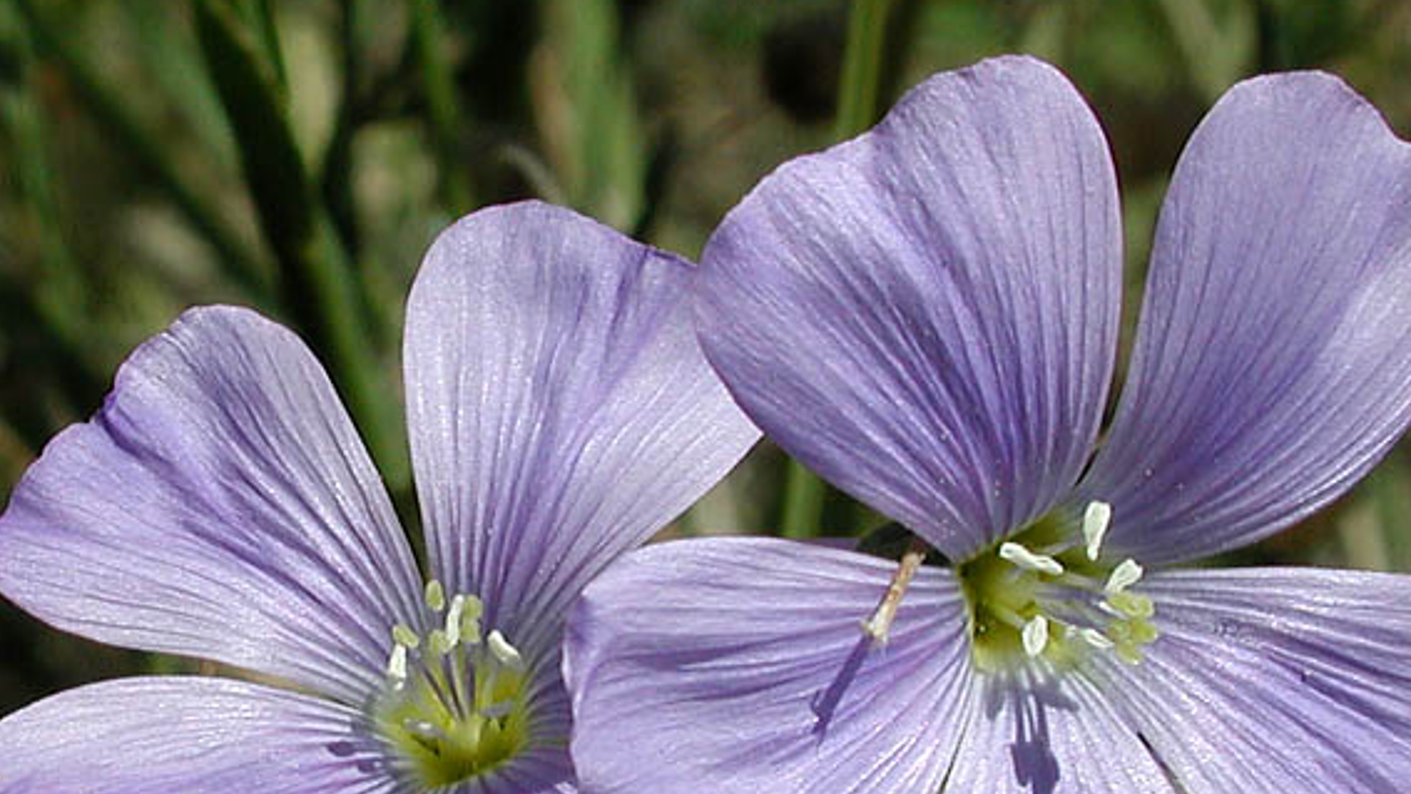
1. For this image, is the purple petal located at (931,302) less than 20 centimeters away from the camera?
Yes.
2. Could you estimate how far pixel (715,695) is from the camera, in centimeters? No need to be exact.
10 centimeters.
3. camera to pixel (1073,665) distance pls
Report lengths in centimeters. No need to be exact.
11 centimeters.
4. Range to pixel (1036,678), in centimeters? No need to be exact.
11 centimeters.
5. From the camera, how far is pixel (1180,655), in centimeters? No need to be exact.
11 centimeters.
